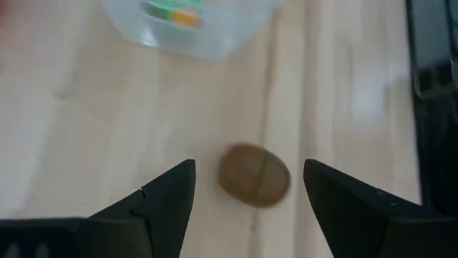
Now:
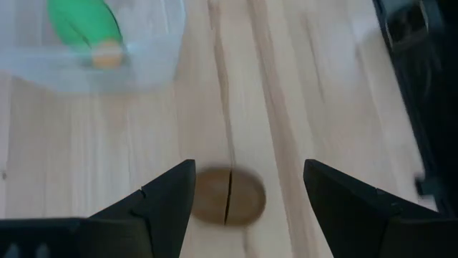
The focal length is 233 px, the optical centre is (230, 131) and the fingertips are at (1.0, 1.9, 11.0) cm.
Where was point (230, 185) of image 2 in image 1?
[264, 162]
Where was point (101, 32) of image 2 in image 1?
out of view
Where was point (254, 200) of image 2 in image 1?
[282, 181]
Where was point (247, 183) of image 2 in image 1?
[277, 164]
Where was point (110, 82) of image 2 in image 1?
[172, 41]
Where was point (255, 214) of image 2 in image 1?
[276, 198]
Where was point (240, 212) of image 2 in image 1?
[266, 190]
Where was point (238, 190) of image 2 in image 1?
[269, 168]
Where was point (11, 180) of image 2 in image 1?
[62, 103]
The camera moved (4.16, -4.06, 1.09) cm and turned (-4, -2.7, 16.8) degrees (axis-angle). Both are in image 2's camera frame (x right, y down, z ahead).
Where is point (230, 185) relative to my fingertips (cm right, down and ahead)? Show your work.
Match in image 1: (264, 162)
Lens distortion: small
Without the rotation = (264, 162) rotated by (4, 2.7, -16.8) degrees = (280, 133)
Parallax in y = 133 − 185 = -52 px
Pixels from centre = 133 − 131 = 2 px
Depth = (focal length × move down − pixels from centre × move ahead) / parallax = (233 × (-4.06) − 2 × 1.09) / (-52) = (-945.98 − 2.18) / (-52) = -948.16 / (-52) = 18.2 cm
Right of the camera = (x − centre x) × depth / focal length = (230 − 230) × 18.2 / 233 = 0.0 cm
Down from the camera = (y − centre y) × depth / focal length = (185 − 131) × 18.2 / 233 = 4.2 cm
Offset = (right, down, depth) − fingertips = (0.0, 4.2, 18.2) − (1.0, 1.9, 11.0) = (-1.0, 2.3, 7.2) cm
Between the fingers? no
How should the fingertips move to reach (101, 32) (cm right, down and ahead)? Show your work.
Match in image 1: out of view, so can't triangulate
Depth ≈ 18.8 cm
Right of the camera ≈ -10.6 cm
Down from the camera ≈ -8.1 cm
Offset = (right, down, depth) − fingertips = (-10.6, -8.1, 18.8) − (1.0, 1.9, 11.0) = (-11.6, -10.0, 7.8) cm
Between the fingers? no
